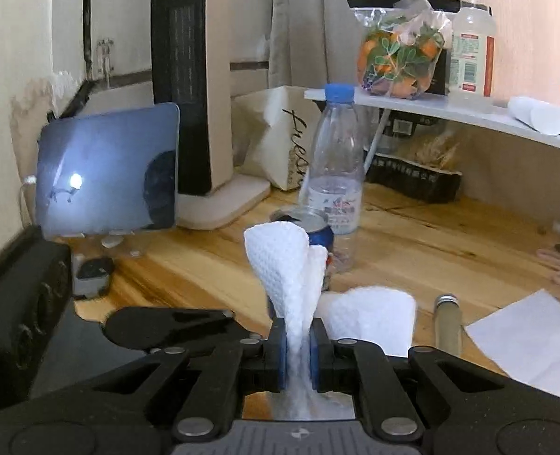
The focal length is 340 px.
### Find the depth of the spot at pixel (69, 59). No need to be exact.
45 centimetres.

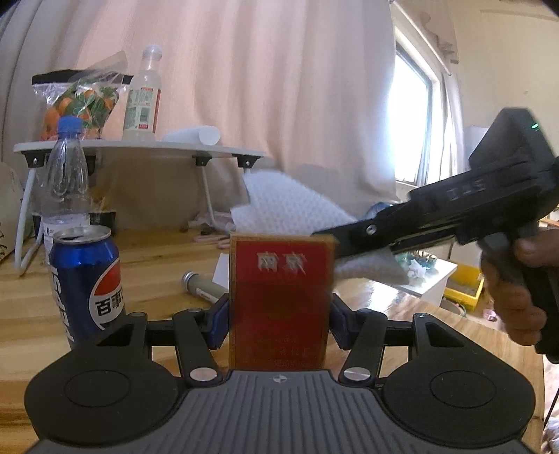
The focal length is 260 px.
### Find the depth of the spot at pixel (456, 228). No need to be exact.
12 centimetres.

